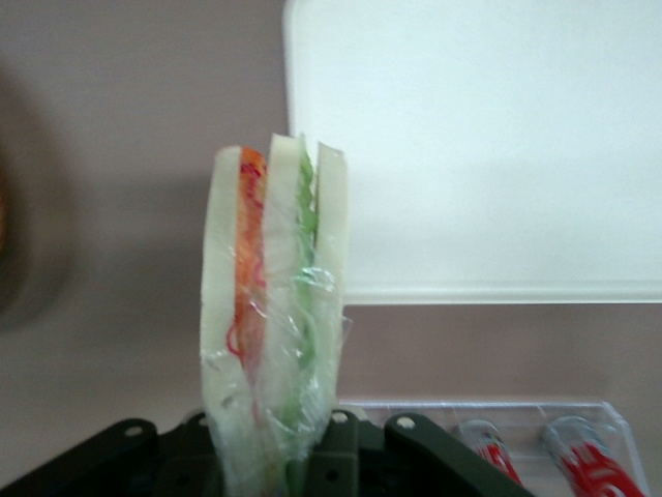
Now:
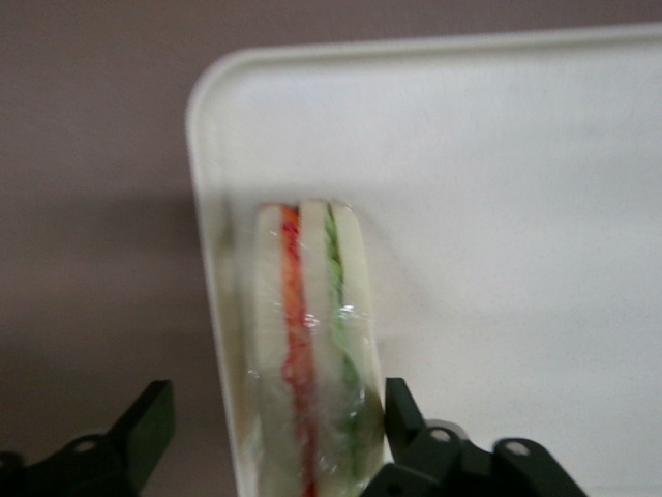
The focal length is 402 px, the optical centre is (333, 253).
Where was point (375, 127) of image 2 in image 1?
[405, 34]
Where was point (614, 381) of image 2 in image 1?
[542, 213]
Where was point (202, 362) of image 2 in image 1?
hidden
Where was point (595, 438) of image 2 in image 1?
[527, 252]
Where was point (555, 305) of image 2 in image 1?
[508, 159]
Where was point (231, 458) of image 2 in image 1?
hidden
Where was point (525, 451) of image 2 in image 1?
on the gripper
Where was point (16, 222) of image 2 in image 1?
[174, 85]
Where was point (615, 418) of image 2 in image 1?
[541, 238]
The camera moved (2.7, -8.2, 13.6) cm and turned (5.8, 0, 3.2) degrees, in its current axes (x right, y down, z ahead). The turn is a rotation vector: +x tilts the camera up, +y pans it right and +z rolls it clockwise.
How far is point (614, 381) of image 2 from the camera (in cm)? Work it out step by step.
Match in image 1: (542, 213)
Lens distortion: small
Without the rotation = (542, 213) rotated by (-5.8, 0, -3.2) degrees = (539, 242)
Disparity in y = 242 - 381 = -139 px
Pixels from centre = 242 - 253 = -11 px
Depth = (focal length * move down - pixels from centre * move ahead) / disparity = (402 * (-8.2) - (-11) * 13.6) / (-139) = (-3296.4 - (-149.6)) / (-139) = -3146.8 / (-139) = 22.6 cm
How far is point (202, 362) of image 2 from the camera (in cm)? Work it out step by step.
Match in image 1: hidden, so can't triangulate
Depth: about 22.7 cm
